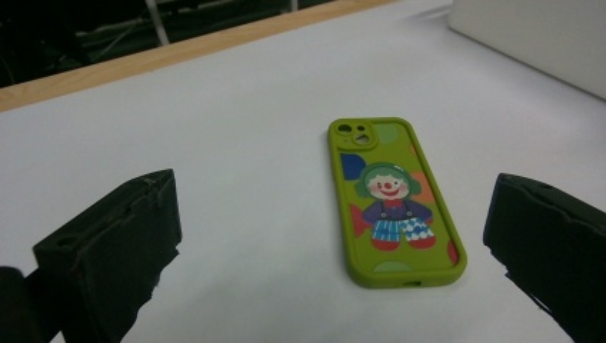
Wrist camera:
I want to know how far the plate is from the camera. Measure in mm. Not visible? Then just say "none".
none
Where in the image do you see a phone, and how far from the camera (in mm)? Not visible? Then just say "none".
(392, 197), 226 mm
